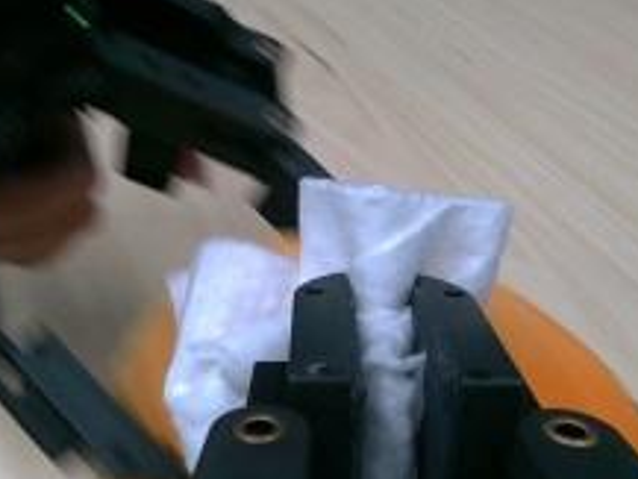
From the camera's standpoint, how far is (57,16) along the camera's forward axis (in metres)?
0.152

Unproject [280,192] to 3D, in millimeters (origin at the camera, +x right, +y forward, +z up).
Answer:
(-10, 164, 12)

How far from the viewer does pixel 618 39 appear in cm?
41.8

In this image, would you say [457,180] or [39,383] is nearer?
[39,383]

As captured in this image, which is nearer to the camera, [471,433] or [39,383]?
[471,433]

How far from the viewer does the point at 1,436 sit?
0.218 m

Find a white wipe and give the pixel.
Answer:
(398,260)

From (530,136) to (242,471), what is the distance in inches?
12.49

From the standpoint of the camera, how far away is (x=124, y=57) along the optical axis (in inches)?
6.07

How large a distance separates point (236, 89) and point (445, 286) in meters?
0.091

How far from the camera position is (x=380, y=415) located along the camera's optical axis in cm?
8.5

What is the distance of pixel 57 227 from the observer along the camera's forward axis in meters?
0.190

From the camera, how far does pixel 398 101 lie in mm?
368

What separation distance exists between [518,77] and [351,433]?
0.354 m

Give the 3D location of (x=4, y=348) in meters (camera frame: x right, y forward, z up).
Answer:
(-0.058, 0.117, -0.020)

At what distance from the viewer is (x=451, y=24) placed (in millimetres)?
433

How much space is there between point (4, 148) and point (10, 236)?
0.128ft

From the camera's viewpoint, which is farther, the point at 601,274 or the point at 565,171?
the point at 565,171
